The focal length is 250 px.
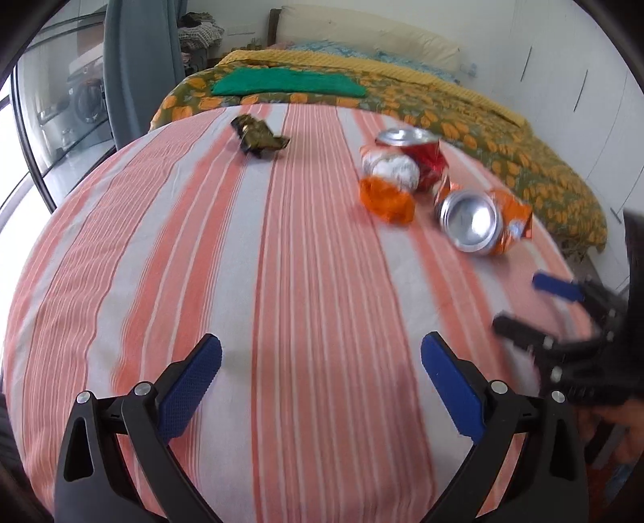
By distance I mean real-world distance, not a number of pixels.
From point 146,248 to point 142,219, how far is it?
3.9cm

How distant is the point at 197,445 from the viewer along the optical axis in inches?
3.27

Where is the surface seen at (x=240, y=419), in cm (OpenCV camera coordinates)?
(-3.8, 7.0, 9.6)

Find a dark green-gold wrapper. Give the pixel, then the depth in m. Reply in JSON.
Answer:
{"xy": [259, 136], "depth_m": 0.222}

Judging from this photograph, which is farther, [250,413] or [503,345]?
[503,345]

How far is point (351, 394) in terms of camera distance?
0.111 metres

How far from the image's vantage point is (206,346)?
9.5cm

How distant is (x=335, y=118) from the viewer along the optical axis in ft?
1.113

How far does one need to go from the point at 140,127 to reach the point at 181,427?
5.750 feet

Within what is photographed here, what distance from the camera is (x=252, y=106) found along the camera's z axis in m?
0.349

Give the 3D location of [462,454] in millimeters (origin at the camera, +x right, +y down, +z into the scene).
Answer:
(77, 101, 89)

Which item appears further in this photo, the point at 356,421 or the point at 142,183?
the point at 142,183

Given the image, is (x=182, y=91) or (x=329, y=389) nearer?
(x=329, y=389)

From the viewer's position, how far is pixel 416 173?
0.192 metres

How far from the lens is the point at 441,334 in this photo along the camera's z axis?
0.136m

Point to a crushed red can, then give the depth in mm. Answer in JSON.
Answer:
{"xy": [418, 155], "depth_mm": 205}

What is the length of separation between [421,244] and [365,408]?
0.130m

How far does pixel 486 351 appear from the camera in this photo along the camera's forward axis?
130mm

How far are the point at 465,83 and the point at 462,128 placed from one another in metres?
2.380
